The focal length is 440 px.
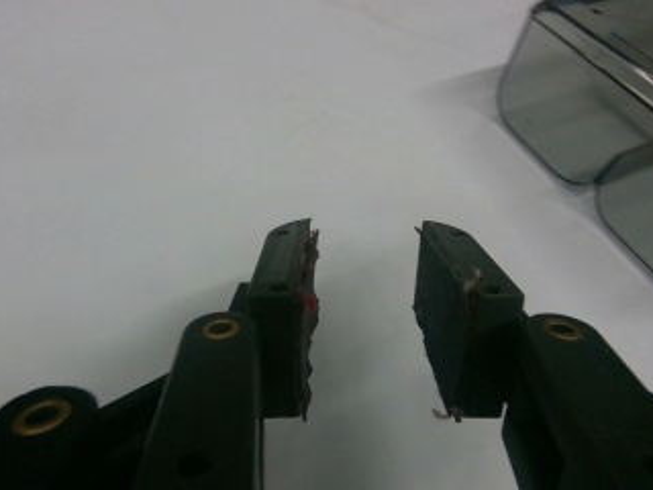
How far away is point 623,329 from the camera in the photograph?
144 mm

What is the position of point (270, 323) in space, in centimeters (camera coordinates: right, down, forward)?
(-1.0, 1.4, 7.7)

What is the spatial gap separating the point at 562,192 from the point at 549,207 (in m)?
0.011

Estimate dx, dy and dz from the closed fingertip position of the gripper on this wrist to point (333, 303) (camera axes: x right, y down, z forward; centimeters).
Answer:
(-0.7, 1.6, 3.0)

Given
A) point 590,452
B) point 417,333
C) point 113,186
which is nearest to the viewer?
point 590,452

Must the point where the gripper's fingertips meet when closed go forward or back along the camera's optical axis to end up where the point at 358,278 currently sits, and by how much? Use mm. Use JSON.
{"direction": "forward", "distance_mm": 35}

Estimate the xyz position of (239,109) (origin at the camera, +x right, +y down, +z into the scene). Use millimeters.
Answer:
(-37, -58, 188)

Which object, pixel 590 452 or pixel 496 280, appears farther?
pixel 496 280

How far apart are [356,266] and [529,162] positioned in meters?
0.091

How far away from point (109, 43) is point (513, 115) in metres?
0.186

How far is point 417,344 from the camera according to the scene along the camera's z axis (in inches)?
5.36

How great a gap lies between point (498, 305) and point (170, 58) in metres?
0.189

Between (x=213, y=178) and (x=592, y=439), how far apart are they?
0.471ft

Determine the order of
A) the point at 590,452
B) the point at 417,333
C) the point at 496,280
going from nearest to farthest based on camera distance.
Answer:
the point at 590,452 → the point at 496,280 → the point at 417,333

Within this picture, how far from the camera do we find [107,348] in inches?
4.99

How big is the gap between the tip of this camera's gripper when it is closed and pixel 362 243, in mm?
44

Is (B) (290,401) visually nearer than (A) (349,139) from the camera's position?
Yes

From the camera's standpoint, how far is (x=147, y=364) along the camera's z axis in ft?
0.411

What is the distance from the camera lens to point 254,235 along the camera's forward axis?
6.01 inches

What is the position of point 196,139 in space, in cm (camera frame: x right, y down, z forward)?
(-5.1, -4.2, 17.5)

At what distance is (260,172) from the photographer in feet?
0.554

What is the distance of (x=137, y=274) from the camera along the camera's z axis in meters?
0.141

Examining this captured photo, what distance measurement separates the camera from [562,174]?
181mm

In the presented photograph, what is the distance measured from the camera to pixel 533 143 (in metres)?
0.191

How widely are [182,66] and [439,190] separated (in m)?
0.128

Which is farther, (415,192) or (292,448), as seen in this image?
(415,192)

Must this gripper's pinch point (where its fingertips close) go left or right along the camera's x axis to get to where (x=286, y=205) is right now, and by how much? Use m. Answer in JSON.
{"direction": "left", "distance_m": 0.024}
